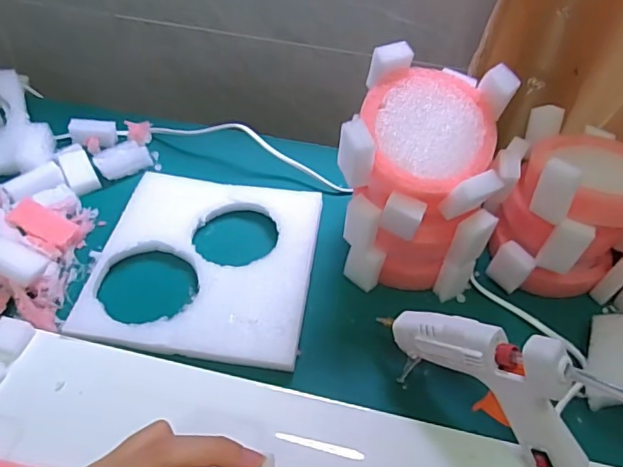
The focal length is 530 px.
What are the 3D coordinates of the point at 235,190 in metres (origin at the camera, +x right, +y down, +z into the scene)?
(-0.073, -0.041, 0.505)

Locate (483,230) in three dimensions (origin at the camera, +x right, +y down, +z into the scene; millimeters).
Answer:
(127, -2, 387)

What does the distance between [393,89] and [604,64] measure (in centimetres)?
22.6

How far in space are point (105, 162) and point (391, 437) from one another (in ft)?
1.223

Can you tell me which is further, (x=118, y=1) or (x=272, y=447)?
(x=118, y=1)

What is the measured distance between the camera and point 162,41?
0.687 metres

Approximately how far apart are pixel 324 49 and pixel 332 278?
0.310 meters

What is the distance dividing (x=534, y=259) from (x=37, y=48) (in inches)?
27.93

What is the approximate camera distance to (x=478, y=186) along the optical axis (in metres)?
0.346

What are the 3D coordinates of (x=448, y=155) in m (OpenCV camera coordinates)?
(0.098, -0.056, 0.375)

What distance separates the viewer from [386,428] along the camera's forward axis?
37.0 centimetres

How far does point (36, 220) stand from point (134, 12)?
326 millimetres

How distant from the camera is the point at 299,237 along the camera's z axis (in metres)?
0.462

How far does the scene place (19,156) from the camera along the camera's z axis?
1.620 ft

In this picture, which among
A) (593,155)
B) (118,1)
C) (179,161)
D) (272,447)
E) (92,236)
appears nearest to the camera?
(272,447)

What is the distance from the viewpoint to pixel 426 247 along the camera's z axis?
418 mm

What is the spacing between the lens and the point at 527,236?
17.12 inches

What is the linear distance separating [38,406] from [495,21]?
453 millimetres

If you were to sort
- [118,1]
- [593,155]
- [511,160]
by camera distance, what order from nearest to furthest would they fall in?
[511,160] < [593,155] < [118,1]

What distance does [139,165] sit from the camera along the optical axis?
0.526 m

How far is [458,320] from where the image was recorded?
13.32 inches

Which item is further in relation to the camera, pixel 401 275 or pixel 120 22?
pixel 120 22
